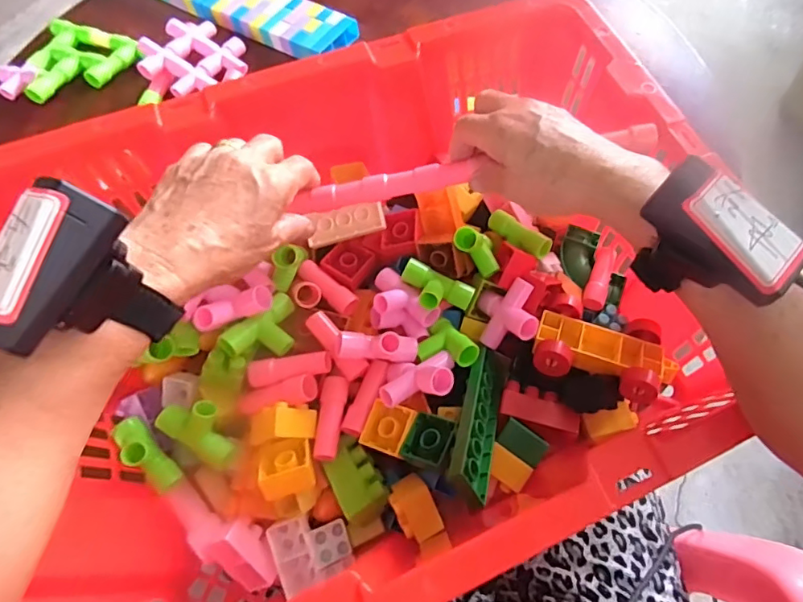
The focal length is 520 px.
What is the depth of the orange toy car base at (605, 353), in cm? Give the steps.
Edges: (535, 334), (670, 384)
True size ≈ 11.0 cm
Apparent size = sqrt((670 - 535)^2 + (384 - 334)^2) = 144 px
Distance = focal length * true size / apparent size = 520 * 11.0 / 144 = 39.7 cm
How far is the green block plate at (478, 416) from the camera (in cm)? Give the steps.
Edges: (486, 348), (465, 498)
True size ≈ 10.6 cm
Apparent size = sqrt((486 - 465)^2 + (498 - 348)^2) = 151 px
Distance = focal length * true size / apparent size = 520 * 10.6 / 151 = 36.5 cm
